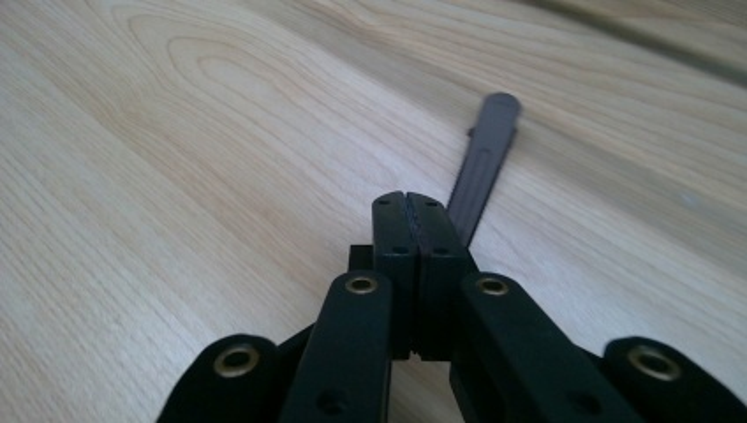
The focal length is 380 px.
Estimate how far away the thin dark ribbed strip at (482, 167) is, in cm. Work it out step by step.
Real size: about 1.1 cm
Opposite edges: (464, 160), (497, 174)
Apparent size = sqrt((497 - 464)^2 + (174 - 160)^2) = 36 px
Distance from the camera = focal length * real size / apparent size = 380 * 1.1 / 36 = 11.6 cm
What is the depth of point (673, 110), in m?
0.13
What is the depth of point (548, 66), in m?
0.14
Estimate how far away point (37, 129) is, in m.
0.15
